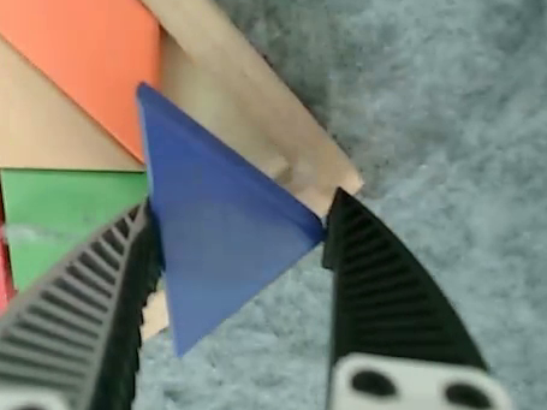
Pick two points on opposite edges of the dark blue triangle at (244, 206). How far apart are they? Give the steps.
Physical size ≈ 2.8 cm
Opposite edges: (158, 220), (294, 198)
Size in pixels = √((294 − 158)² + (220 − 198)²) = 138 px
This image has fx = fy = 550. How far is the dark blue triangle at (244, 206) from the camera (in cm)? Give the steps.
Distance = focal length × physical size / size in pixels = 550 × 2.8 / 138 = 11.2 cm
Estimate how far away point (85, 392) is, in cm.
7.4
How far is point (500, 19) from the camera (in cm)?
9.9
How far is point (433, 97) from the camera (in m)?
0.108
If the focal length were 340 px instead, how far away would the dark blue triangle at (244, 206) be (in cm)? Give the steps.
Distance = focal length × physical size / size in pixels = 340 × 2.8 / 138 = 6.9 cm
